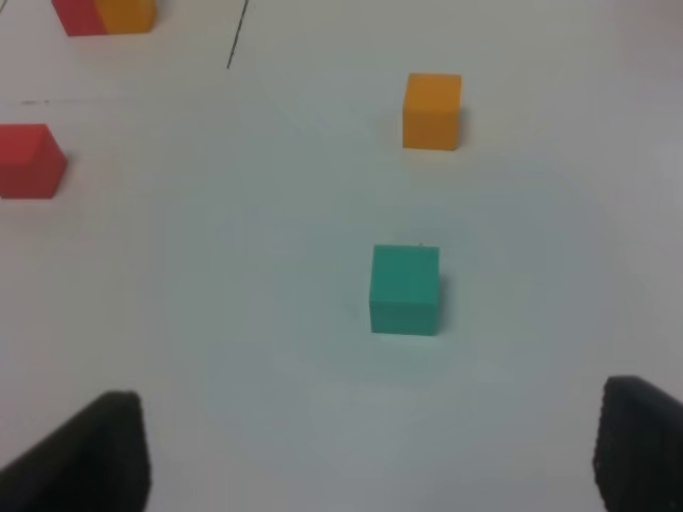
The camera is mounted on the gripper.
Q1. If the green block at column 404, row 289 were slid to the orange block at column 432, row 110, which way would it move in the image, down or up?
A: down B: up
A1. B

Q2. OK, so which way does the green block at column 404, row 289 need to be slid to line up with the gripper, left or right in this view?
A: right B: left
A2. B

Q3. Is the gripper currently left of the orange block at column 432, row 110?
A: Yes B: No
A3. A

